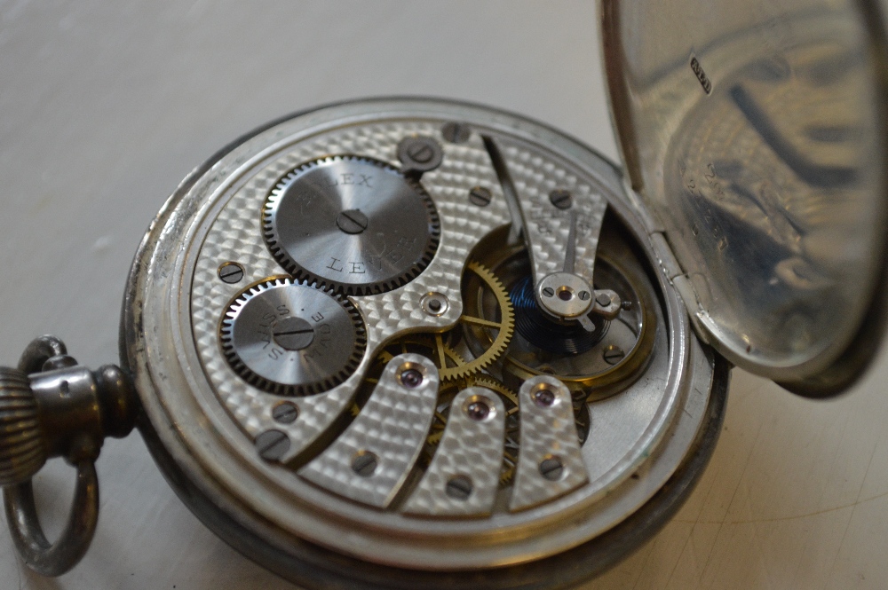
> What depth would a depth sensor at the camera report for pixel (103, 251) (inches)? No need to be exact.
5 in
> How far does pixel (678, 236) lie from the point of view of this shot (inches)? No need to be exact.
4 in
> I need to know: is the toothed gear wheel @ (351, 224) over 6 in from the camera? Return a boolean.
False
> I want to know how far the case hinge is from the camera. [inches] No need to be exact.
4 in
